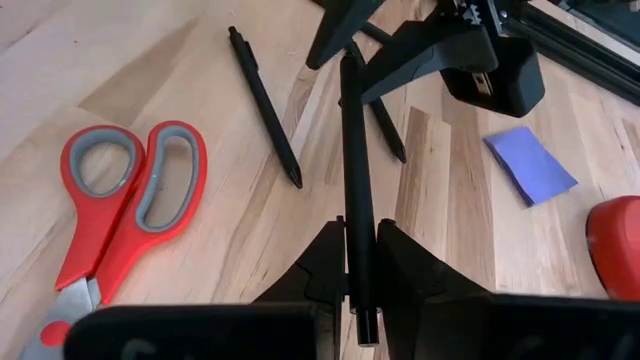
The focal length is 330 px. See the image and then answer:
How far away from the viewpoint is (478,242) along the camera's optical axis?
0.250 meters

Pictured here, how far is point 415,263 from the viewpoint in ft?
0.243

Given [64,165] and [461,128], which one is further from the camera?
[461,128]

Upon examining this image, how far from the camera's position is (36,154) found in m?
0.172

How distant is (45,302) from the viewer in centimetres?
14.5

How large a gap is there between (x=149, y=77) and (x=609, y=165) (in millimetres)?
475

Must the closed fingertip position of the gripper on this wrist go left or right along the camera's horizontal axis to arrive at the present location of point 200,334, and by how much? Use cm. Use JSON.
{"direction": "left", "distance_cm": 2.4}

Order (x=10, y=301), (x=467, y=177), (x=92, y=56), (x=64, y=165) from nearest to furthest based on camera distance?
(x=10, y=301), (x=64, y=165), (x=92, y=56), (x=467, y=177)

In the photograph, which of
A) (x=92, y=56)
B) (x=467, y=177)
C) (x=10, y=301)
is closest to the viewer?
(x=10, y=301)

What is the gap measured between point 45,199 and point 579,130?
505 millimetres

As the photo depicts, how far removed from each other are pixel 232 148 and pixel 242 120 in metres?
0.025

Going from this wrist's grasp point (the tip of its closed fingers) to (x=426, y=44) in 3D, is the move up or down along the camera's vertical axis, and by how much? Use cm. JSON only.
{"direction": "up", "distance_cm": 8.2}

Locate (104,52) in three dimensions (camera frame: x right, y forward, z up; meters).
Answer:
(-0.148, 0.214, 0.085)

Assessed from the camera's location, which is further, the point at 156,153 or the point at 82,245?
the point at 156,153

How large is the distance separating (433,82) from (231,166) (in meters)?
0.227

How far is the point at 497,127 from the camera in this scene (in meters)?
0.330

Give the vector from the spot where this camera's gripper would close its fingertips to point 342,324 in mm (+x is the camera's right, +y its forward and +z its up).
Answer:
(-1, 77, -65)

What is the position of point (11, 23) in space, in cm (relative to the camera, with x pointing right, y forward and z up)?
(-19.7, 20.1, 9.8)

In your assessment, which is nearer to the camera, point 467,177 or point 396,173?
point 396,173

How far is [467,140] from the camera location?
30.3 centimetres

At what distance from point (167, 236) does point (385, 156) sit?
16.5cm

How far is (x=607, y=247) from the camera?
10.94 inches

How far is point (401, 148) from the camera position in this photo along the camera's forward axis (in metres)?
0.260

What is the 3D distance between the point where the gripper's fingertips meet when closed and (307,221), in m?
0.102

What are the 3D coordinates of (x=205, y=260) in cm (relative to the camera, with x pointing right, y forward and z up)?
(-6.6, 17.6, -4.4)

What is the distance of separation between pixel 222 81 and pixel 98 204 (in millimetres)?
120

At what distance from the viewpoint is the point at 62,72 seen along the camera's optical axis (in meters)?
0.198
